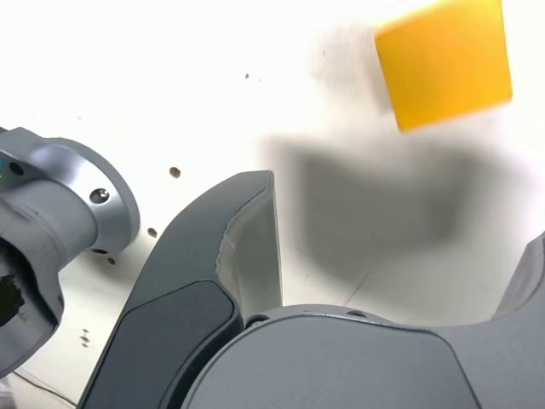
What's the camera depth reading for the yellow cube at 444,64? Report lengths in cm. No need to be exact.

The depth of the yellow cube at 444,64 is 12 cm.

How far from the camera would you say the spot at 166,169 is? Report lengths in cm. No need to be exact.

In this image, the depth of the spot at 166,169 is roughly 24 cm.

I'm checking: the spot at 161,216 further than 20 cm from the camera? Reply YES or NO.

YES

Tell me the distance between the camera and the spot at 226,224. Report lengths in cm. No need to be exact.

The distance between the lens and the spot at 226,224 is 9 cm.

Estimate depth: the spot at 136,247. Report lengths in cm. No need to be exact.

The range from the camera to the spot at 136,247 is 29 cm.

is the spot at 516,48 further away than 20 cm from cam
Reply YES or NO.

NO

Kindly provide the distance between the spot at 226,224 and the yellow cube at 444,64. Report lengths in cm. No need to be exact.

A string stretched from the spot at 226,224 to the yellow cube at 444,64 would measure 10 cm.

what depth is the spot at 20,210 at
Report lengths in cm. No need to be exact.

The depth of the spot at 20,210 is 21 cm.

